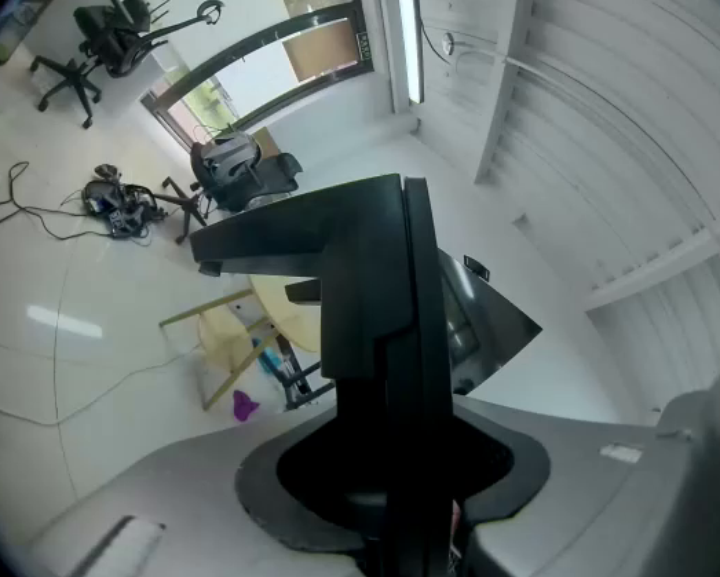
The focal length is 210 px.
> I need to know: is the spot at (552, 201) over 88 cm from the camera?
Yes.
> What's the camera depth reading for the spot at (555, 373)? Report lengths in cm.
119 cm.
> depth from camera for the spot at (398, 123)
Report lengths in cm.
213 cm.
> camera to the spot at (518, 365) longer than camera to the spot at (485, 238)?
No.
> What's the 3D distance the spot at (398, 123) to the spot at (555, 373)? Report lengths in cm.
313 cm.
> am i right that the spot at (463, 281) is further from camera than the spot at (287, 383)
No.
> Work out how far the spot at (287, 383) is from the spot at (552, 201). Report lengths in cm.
254 cm.
